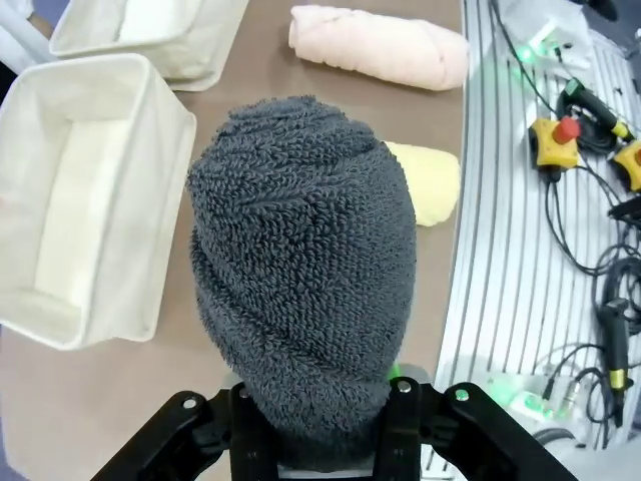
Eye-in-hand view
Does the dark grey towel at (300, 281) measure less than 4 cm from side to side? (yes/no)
No.
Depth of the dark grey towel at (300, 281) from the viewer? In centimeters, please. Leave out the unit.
8.2
